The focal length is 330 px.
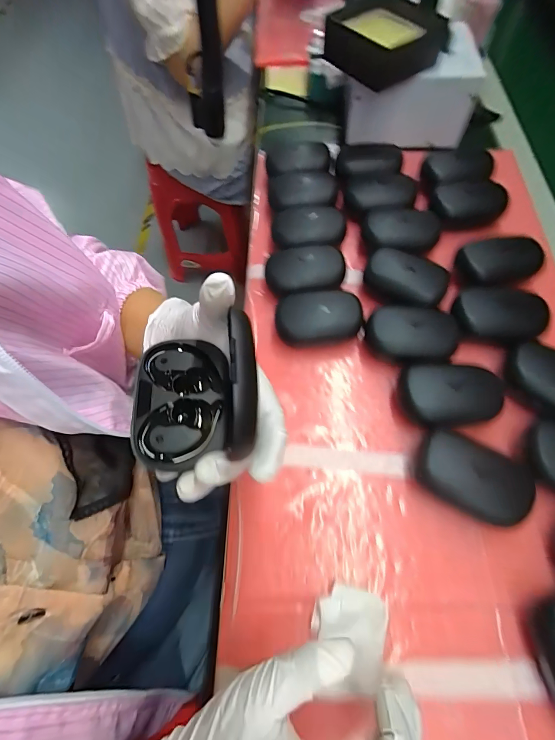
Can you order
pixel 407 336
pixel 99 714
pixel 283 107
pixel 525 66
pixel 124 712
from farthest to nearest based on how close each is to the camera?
pixel 525 66 → pixel 283 107 → pixel 407 336 → pixel 124 712 → pixel 99 714

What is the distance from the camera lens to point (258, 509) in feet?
0.908

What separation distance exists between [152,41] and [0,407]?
803 mm

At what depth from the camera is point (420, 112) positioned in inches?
16.27

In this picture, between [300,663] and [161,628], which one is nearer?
[300,663]

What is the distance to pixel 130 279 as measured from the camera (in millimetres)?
303

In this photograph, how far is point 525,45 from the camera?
1.030 meters

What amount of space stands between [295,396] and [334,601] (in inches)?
6.55

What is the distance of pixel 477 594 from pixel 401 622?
0.061 meters

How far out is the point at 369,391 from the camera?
32.0cm

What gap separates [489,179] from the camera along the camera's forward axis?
1.277ft

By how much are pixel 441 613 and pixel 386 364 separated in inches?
8.00

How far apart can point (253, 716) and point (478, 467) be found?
21.1 cm

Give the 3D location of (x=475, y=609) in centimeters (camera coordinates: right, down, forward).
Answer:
(14.4, 17.5, 24.2)

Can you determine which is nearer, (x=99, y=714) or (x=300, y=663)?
(x=300, y=663)

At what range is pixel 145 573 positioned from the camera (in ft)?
0.853

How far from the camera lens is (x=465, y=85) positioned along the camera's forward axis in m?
0.389

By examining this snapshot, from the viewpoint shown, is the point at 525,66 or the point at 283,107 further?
the point at 525,66

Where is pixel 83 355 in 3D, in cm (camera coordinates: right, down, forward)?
(-13.5, -1.0, 23.0)

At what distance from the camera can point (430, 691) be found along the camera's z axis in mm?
223

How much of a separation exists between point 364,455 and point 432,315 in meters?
0.148

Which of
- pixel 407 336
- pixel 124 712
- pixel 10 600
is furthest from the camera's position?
pixel 407 336

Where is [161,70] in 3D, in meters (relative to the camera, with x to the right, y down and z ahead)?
(-0.250, -0.642, 0.712)
